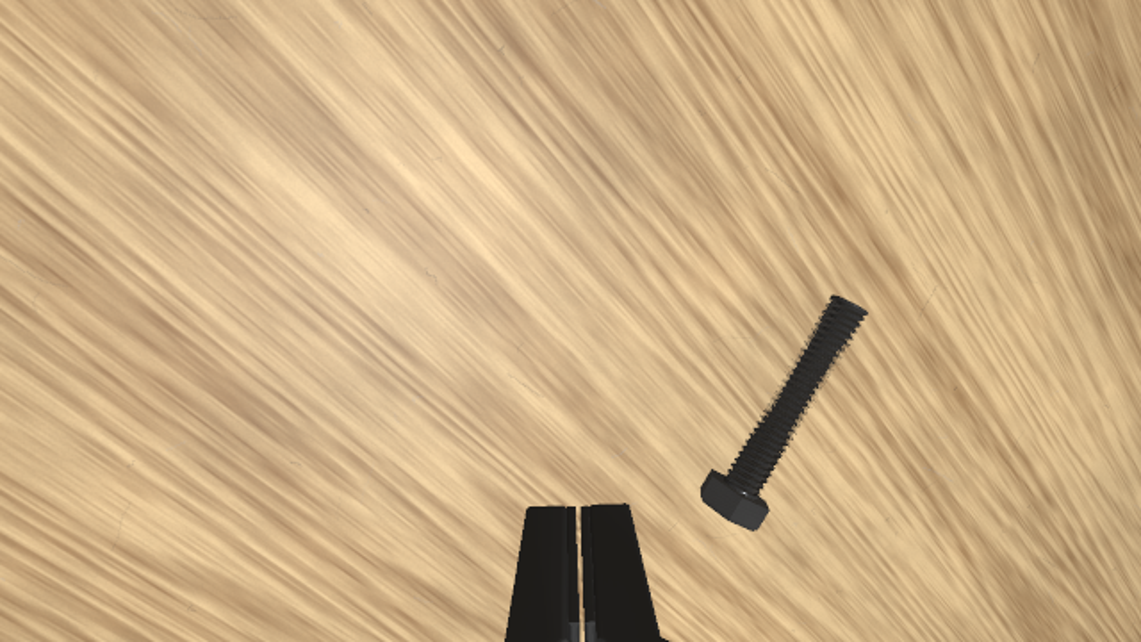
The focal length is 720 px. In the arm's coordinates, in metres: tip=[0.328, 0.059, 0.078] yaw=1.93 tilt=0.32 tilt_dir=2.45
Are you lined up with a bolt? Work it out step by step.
Bolt: at (781, 419)
Where the gripper would land: (472, 357)
Gap right in the image ≈ 0.114 m
Gap up in the image ≈ -0.034 m
Image right, in the arm's axes = (cos(yaw), sin(yaw)) = (cos(1.93), sin(1.93)) = (-0.352, 0.936)
Image up, in the arm's axes = (-sin(yaw), cos(yaw)) = (-0.936, -0.352)
Move = gap right * image right + gap up * image up = 0.114 * (-0.352, 0.936) + (-0.034) * (-0.936, -0.352) = (-0.008, 0.119) m
Goal = tip + move = (0.328, 0.059) + (-0.008, 0.119) = (0.320, 0.178) m
Distance to move = sqrt((-0.008)^2 + 0.119^2) = 0.119 m
Lined up (within 0.02 m)? 0.119 >= 0.02, so no
